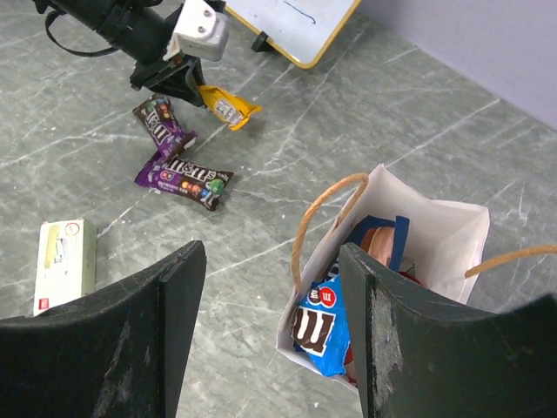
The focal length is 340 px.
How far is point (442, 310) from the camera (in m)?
0.075
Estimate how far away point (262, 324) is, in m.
0.407
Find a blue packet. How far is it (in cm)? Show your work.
Position in the image: (319, 330)
Opposite edges: (312, 288), (327, 376)
Size in pixels = √((327 - 312)² + (376 - 288)²) = 89 px
Physical size ≈ 5.5 cm
Depth = focal length · physical size / size in pixels = 340 · 5.5 / 89 = 21.0 cm
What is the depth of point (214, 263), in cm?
43.5
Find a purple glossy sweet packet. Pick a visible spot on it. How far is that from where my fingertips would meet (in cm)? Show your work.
Where the fingertips would meet: at (277, 245), depth ≈ 14.9 cm
Purple glossy sweet packet: at (180, 178), depth ≈ 45.0 cm
Forward = object depth - fingertip depth = 45.0 - 14.9 = 30.1 cm
Right of the fingertips ≈ -13.4 cm
Down from the fingertips ≈ -5.4 cm
Total distance = √(forward² + right² + down²) = √(30.1² + (-13.4)² + (-5.4)²) = 33.4 cm
